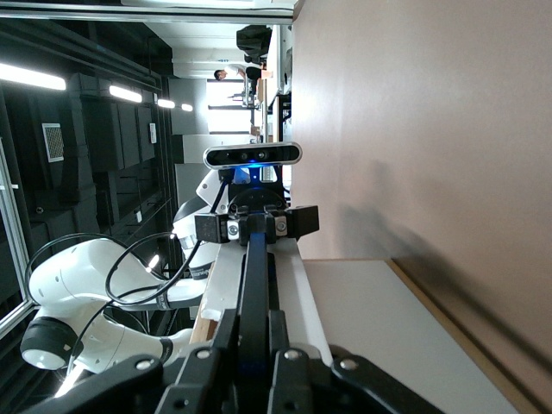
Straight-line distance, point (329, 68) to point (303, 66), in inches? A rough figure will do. approx 16 inches
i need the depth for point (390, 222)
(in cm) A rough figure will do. The camera is 39 centimetres from point (390, 222).
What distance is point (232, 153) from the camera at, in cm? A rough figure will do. Somewhere near 35 centimetres.
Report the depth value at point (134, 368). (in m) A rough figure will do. I'd estimate 0.11 metres.
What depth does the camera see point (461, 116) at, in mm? The depth is 254 millimetres.
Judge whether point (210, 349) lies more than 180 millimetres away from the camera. No.
